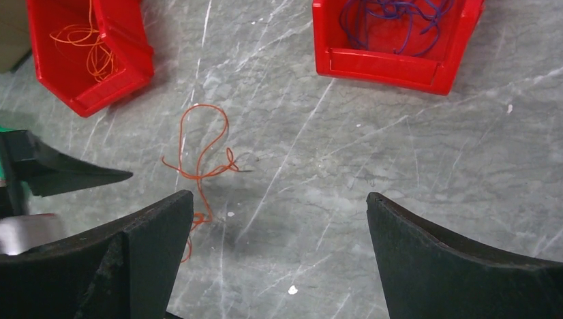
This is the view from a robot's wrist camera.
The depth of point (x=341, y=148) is 30.0 centimeters.
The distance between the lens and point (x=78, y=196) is 43.8 centimeters.
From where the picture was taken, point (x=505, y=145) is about 24.7 centimeters away.
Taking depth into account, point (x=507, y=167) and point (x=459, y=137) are 4.5 centimeters apart.
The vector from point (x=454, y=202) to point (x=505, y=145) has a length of 6.4 centimeters.
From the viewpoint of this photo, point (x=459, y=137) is 26.1 centimeters away.
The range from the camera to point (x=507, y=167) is 24.5 centimeters.
